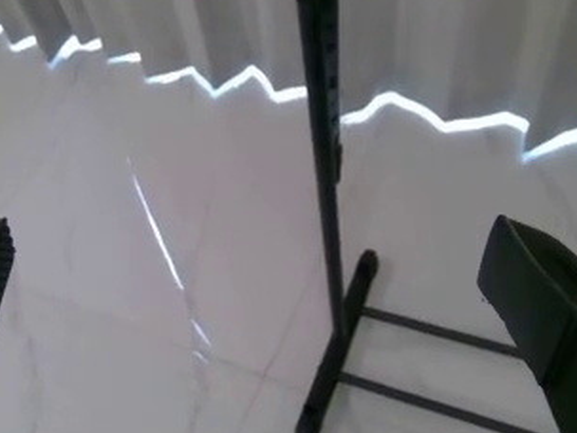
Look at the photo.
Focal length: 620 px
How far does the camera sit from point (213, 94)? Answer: 1.554 metres
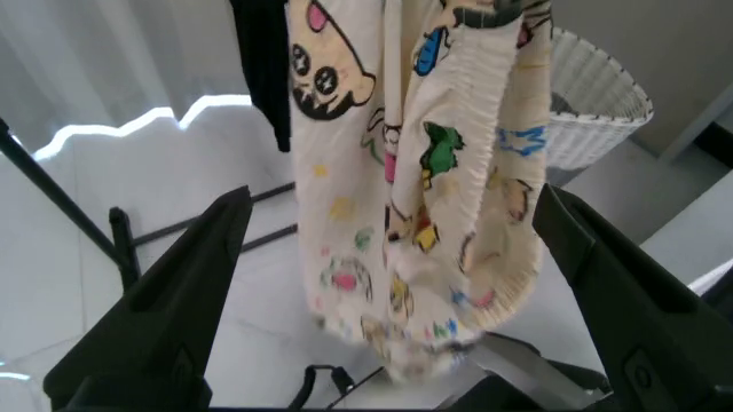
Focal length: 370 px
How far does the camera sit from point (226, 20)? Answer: 1.134 metres
